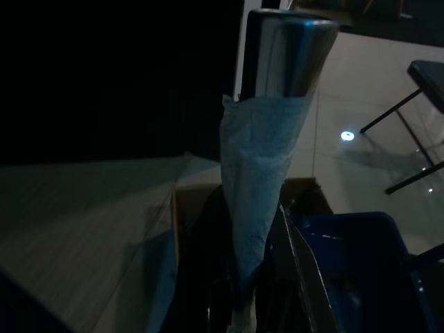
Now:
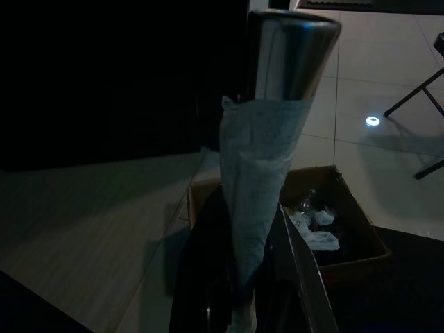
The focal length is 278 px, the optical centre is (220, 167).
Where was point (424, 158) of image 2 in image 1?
[393, 174]
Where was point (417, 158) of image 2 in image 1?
[387, 174]
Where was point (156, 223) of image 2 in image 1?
[137, 226]
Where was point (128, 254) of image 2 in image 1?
[107, 256]
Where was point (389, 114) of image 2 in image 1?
[365, 131]
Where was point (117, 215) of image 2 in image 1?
[97, 216]
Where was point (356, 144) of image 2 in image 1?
[333, 158]
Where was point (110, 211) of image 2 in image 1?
[90, 211]
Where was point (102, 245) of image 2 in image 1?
[80, 246]
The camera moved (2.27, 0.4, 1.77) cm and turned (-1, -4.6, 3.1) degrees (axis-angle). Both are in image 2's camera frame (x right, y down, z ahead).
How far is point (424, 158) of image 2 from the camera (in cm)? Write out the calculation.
Same point in image 1: (393, 174)
Lens distortion: small
Corrected for the turn = (393, 174) rotated by (1, 4.6, -3.1) degrees = (426, 159)
Parallax in x = 426 − 424 = 2 px, too small to triangulate
Depth by eye ≈ 110.6 cm
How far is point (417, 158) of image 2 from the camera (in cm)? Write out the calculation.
Same point in image 1: (387, 174)
Lens distortion: small
Corrected for the turn = (387, 174) rotated by (1, 4.6, -3.1) degrees = (419, 159)
Parallax in x = 419 − 417 = 2 px, too small to triangulate
Depth by eye ≈ 110.8 cm
